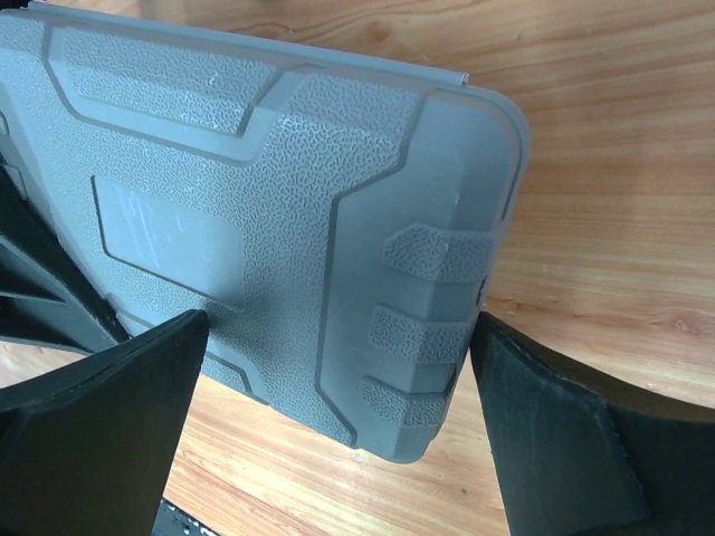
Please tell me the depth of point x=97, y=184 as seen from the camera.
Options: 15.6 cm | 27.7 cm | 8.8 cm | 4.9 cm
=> 15.6 cm
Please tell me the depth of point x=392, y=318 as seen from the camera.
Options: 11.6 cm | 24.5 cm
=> 11.6 cm
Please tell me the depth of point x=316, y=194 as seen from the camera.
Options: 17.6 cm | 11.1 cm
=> 11.1 cm
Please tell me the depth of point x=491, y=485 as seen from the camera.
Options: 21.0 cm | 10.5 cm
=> 21.0 cm
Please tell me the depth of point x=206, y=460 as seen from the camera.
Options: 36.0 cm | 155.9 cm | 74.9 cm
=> 36.0 cm
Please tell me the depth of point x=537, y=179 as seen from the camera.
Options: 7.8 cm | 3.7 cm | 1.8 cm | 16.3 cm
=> 16.3 cm
